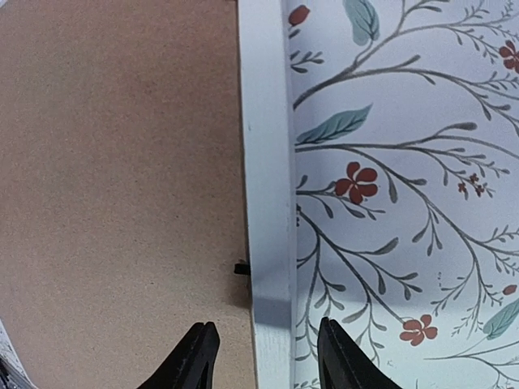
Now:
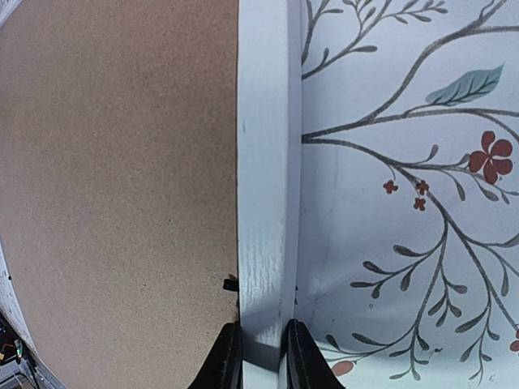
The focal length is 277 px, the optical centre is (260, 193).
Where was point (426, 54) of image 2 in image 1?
[299, 101]
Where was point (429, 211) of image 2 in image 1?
[302, 227]
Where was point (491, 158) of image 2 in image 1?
[356, 184]
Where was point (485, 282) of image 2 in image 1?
[361, 282]
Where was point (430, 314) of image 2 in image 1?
[316, 307]
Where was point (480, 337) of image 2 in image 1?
[367, 327]
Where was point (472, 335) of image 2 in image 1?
[359, 326]
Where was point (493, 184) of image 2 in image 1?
[359, 204]
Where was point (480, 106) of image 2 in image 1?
[346, 142]
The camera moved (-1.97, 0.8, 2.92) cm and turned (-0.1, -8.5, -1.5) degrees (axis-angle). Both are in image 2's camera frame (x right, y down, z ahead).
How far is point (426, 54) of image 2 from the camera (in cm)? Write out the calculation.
Match in image 1: (299, 101)
Lens distortion: too large to triangulate
Depth ~ 6.5 cm
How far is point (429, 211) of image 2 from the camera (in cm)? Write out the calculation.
Match in image 1: (302, 227)
Lens distortion: too large to triangulate
Depth ~ 7.3 cm
